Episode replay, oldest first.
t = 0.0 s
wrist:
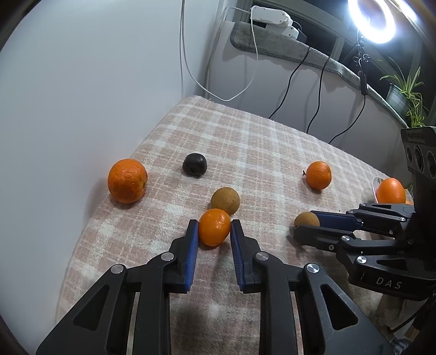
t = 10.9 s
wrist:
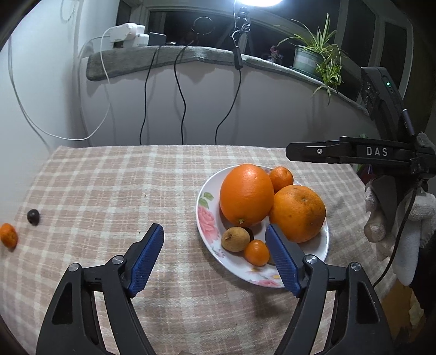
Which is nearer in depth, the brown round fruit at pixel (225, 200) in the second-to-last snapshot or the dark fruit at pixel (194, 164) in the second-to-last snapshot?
The closer one is the brown round fruit.

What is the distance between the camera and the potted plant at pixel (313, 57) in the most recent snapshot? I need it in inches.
15.2 in, roughly.

